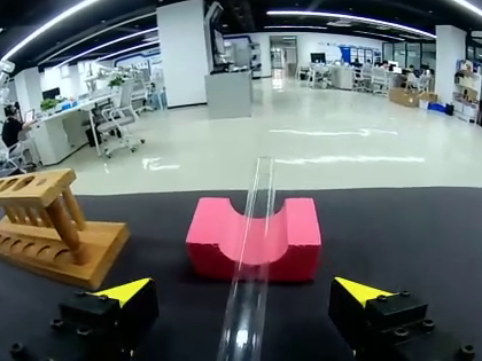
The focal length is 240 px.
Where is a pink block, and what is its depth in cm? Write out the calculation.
Position in the image: (292, 250)
Edge pixels: (186, 240), (320, 240)
Size in the image = 320 - 186 = 134 px
Real size ≈ 7.9 cm
Depth = focal length · real size / size in the image = 240 · 7.9 / 134 = 14.1 cm
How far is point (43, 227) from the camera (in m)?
0.19
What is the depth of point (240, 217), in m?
0.17
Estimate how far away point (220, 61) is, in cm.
462.4
